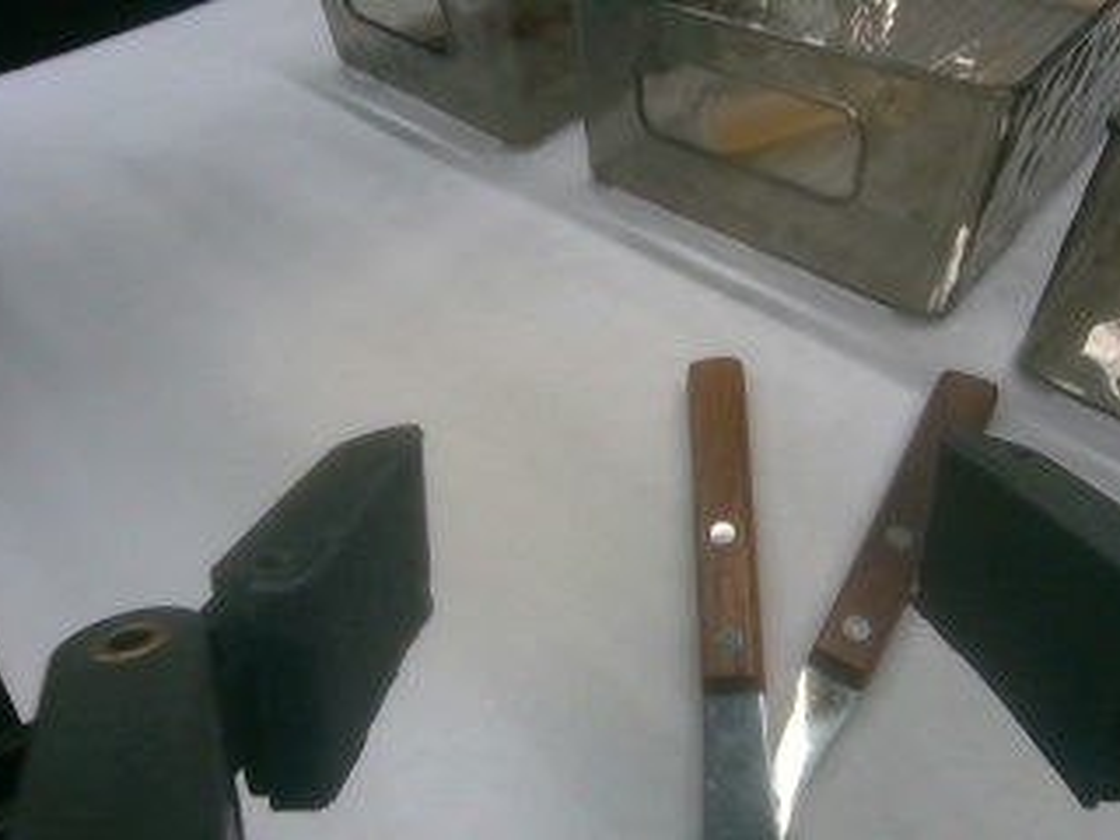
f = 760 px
Query: Which half of the photo, left or right, would you crop off to get rid of the brown handle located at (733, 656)?
Result: Right.
Query: If the robot was trying to centre the brown handle, did its aim overshoot to the left?
Result: Yes.
